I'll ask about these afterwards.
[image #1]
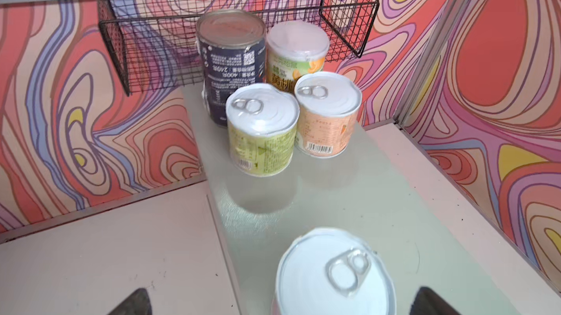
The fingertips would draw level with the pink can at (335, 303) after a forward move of 4.5 cm.
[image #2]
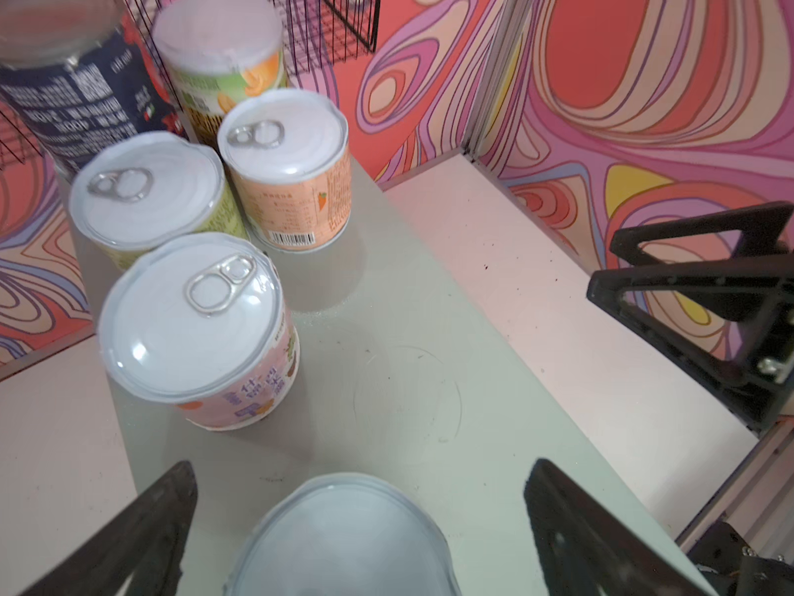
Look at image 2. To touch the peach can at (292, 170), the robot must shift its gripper 3.4 cm to the left, 6.1 cm up and 13.2 cm forward.
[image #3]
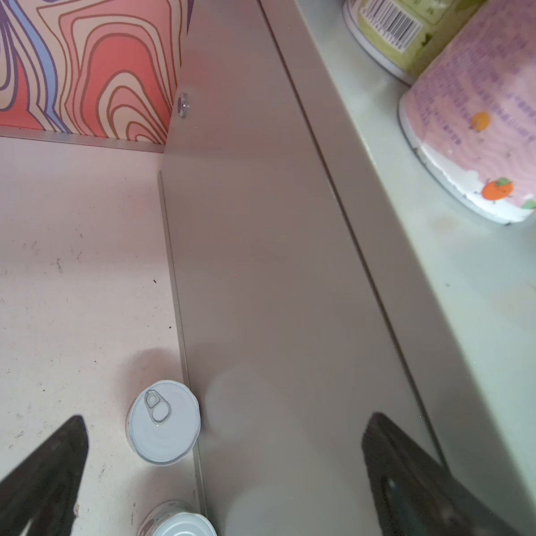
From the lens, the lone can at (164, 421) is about 31.2 cm away.
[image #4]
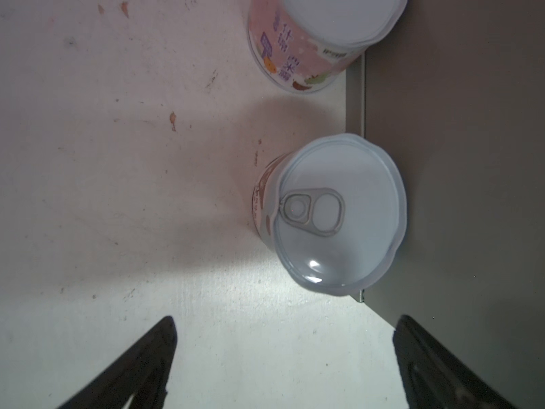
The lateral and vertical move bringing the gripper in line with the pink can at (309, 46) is 1.4 cm to the right and 10.1 cm up.
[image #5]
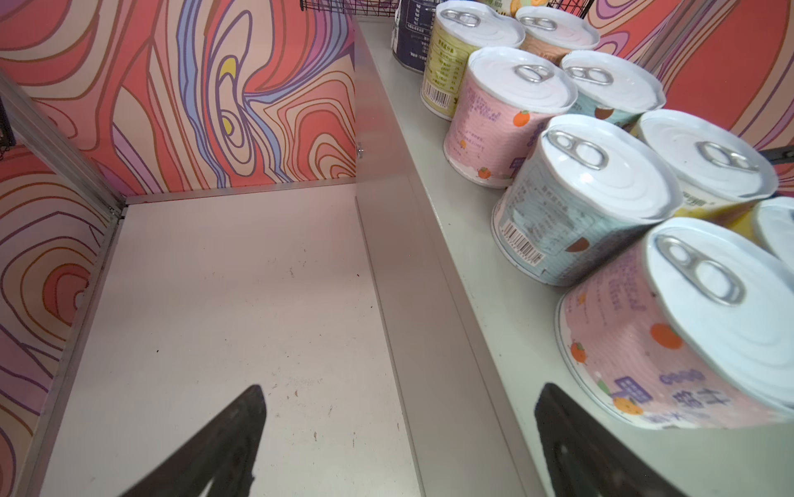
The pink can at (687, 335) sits 10.4 cm from the gripper's fingertips.
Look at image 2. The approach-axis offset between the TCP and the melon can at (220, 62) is 16.3 cm.
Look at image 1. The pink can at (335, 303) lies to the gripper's right.
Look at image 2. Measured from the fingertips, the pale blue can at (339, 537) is 2.9 cm away.
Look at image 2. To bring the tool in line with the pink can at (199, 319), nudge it left.
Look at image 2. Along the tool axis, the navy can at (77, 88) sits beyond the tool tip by 12.5 cm.
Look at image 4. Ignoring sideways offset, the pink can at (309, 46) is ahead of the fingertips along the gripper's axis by 7.2 cm.
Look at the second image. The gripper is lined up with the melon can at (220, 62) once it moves 7.6 cm to the left and 11.2 cm up.
